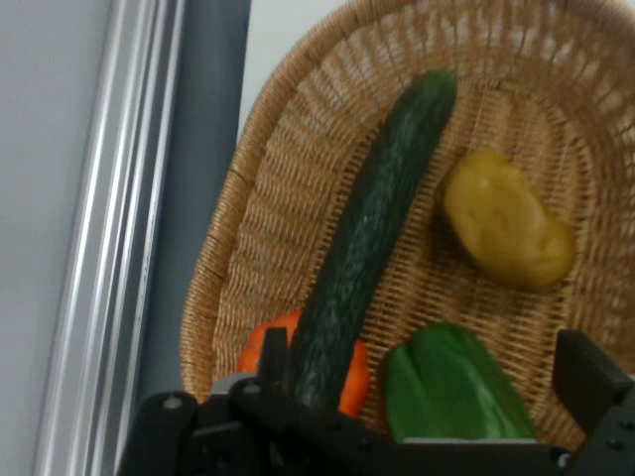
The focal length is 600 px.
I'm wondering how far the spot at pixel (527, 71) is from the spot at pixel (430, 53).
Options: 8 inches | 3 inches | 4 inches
3 inches
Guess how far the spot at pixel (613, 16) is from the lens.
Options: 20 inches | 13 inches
13 inches
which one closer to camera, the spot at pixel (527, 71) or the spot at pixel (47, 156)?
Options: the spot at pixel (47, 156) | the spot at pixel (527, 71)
the spot at pixel (527, 71)
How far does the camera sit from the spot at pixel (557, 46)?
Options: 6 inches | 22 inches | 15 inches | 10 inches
15 inches
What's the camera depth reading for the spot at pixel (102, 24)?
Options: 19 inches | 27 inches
27 inches
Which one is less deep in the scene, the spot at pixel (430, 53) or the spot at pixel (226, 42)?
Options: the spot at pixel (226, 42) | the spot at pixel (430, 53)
the spot at pixel (430, 53)
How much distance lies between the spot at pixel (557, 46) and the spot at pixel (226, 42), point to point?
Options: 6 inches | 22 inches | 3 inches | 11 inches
22 inches
